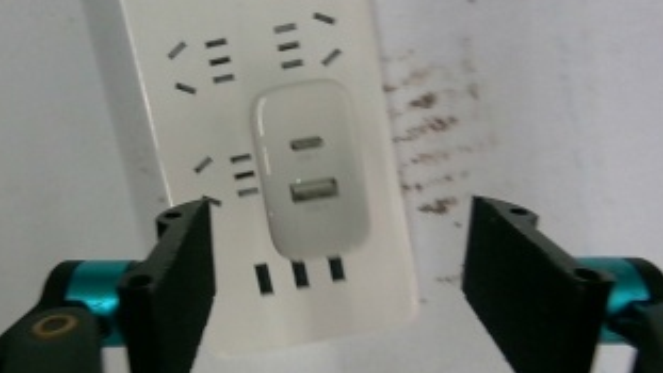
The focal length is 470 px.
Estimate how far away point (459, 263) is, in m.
0.20
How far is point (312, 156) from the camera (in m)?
0.17
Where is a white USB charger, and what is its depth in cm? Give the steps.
Location: (314, 165)
Endpoints: (293, 83), (325, 257)
Size in pixels = √((325 − 293)² + (257 − 83)²) = 177 px
Actual size ≈ 6.5 cm
Distance from the camera = focal length × actual size ÷ size in pixels = 470 × 6.5 ÷ 177 = 17.3 cm
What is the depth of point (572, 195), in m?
0.20
